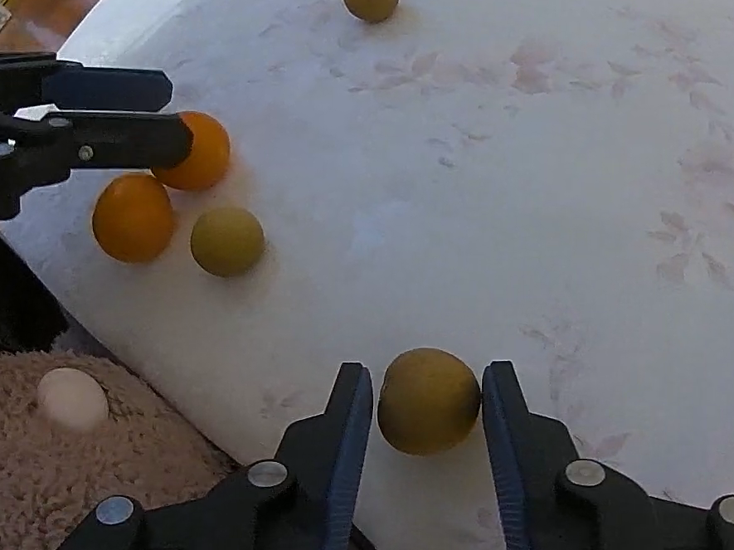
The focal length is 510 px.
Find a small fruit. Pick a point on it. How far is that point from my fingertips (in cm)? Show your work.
Where the fingertips would meet: pixel (434, 388), depth ≈ 12.9 cm
Small fruit: pixel (226, 242), depth ≈ 15.9 cm
Forward = object depth - fingertip depth = 15.9 - 12.9 = 3.0 cm
Right of the fingertips ≈ -6.8 cm
Down from the fingertips ≈ -3.8 cm
Total distance = sqrt(forward^2 + right^2 + down^2) = sqrt(3.0^2 + (-6.8)^2 + (-3.8)^2) = 8.3 cm
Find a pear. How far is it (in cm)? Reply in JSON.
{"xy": [428, 400], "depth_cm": 11.4}
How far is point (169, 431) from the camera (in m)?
0.14
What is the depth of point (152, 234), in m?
0.17
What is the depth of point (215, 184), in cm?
19.5
